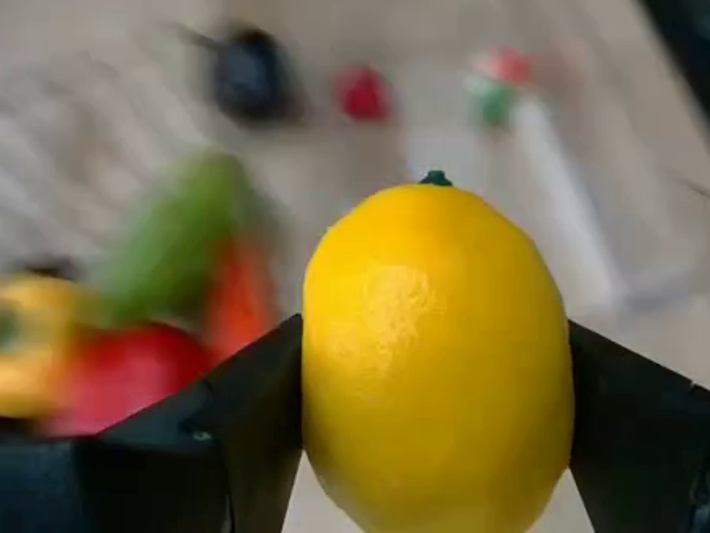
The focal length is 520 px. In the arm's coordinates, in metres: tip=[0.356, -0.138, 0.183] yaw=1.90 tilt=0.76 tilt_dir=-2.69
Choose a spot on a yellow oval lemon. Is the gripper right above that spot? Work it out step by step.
Yellow oval lemon: at (436, 356)
Spot straight below the gripper: (433, 341)
Gap right in the image ≈ 0.001 m
Gap up in the image ≈ -0.010 m
Image right, in the arm's axes = (cos(yaw), sin(yaw)) = (cos(1.90), sin(1.90)) = (-0.323, 0.946)
Image up, in the arm's axes = (-sin(yaw), cos(yaw)) = (-0.946, -0.323)
Move = gap right × image right + gap up × image up = 0.001 × (-0.323, 0.946) + (-0.010) × (-0.946, -0.323) = (0.009, 0.004) m
Goal = tip + move = (0.356, -0.138) + (0.009, 0.004) = (0.365, -0.134) m
Distance to move = √(0.009² + 0.004²) = 0.010 m
Lined up (within 0.02 m)? 0.010 < 0.02, so yes
